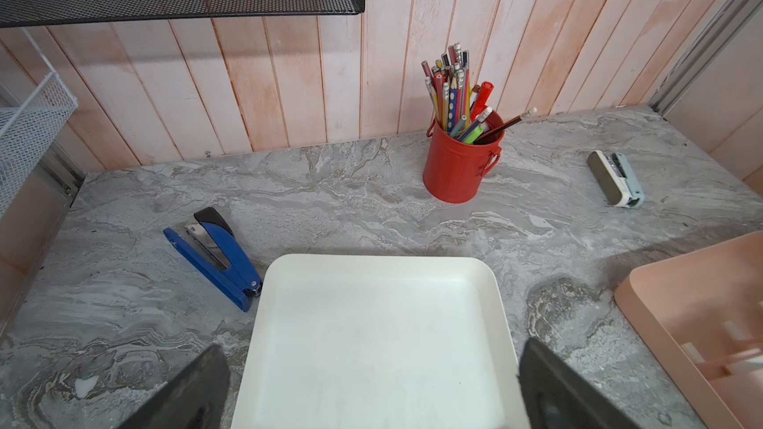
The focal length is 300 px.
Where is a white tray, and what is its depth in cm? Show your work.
Position in the image: (382, 348)
Edge pixels: (249, 349), (513, 349)
Apparent span = 513 - 249 = 264 px
Actual span ≈ 27.1 cm
Depth = focal length * actual span / apparent span = 300 * 27.1 / 264 = 30.8 cm
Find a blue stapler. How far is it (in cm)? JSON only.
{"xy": [231, 274], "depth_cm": 35.0}
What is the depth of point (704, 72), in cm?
59.0
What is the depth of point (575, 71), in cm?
57.6
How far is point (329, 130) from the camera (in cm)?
54.5
